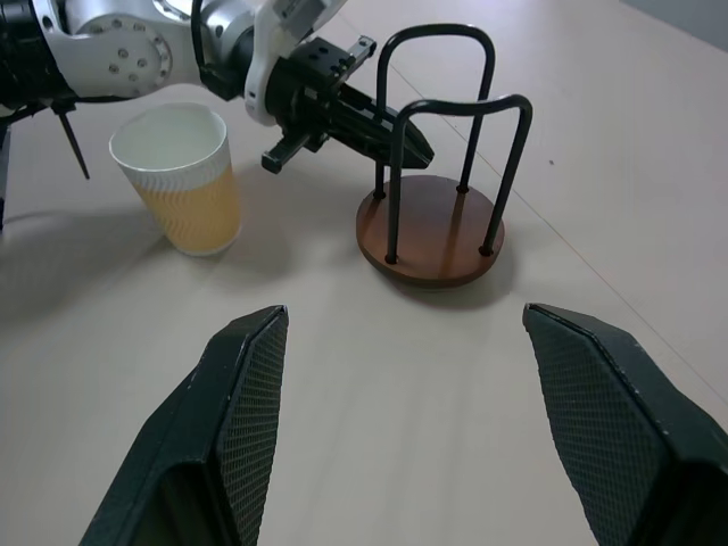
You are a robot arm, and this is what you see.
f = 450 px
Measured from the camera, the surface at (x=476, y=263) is 312 millimeters away.
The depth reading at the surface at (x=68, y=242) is 330 millimeters.
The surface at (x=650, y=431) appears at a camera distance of 61 millimeters.
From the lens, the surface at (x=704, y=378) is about 275 millimeters away.
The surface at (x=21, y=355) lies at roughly 273 millimeters from the camera.
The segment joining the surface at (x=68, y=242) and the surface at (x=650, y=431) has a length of 372 millimeters.
